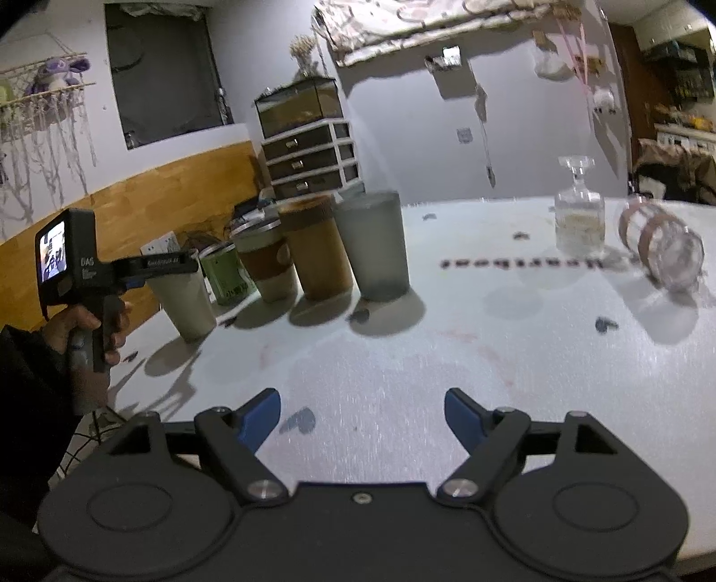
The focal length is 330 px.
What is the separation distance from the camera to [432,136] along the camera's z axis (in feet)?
3.806

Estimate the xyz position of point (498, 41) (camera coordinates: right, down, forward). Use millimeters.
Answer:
(482, -977, 839)

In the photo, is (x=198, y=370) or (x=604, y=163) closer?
(x=198, y=370)

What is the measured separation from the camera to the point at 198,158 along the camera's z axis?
1194 millimetres

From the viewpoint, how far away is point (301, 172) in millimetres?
1219

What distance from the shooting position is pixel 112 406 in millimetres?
306

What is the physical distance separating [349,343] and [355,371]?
45mm

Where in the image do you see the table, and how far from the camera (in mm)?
[402, 366], 271 mm

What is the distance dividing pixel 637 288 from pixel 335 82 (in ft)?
4.458

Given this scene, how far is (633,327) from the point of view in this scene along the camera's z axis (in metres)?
0.228

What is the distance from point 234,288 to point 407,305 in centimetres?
26.6

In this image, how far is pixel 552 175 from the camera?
1044 millimetres

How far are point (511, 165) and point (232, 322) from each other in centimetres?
114.8

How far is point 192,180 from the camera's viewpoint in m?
1.180

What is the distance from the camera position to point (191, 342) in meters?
0.400

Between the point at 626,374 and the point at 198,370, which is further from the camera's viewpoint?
the point at 198,370

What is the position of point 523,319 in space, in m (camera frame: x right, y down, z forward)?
(0.146, 0.007, 0.284)

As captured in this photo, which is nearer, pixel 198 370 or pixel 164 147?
pixel 198 370
